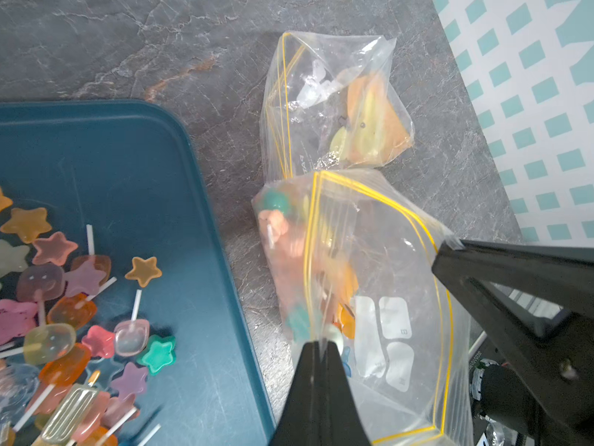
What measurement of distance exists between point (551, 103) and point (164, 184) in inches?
23.22

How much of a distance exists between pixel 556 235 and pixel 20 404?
2.361 feet

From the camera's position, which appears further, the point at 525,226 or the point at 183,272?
the point at 525,226

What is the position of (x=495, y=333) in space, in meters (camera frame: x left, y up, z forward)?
(-0.103, -0.054, 0.122)

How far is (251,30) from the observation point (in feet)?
0.900

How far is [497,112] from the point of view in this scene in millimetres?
451

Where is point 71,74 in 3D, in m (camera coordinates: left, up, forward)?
(0.174, 0.108, 0.206)

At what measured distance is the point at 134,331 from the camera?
188mm

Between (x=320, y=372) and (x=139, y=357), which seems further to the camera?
(x=139, y=357)

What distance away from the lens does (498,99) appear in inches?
17.43

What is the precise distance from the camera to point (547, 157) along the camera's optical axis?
1.352 ft

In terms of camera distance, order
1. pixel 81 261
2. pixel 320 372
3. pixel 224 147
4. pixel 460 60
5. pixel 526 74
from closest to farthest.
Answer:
1. pixel 320 372
2. pixel 81 261
3. pixel 224 147
4. pixel 526 74
5. pixel 460 60

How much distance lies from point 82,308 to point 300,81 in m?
0.269

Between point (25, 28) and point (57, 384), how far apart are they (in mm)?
235

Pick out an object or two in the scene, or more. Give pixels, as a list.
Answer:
- bag [389,270]

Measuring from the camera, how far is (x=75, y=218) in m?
0.190

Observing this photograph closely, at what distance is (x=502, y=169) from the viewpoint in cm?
47.8

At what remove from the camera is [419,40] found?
1.321 feet
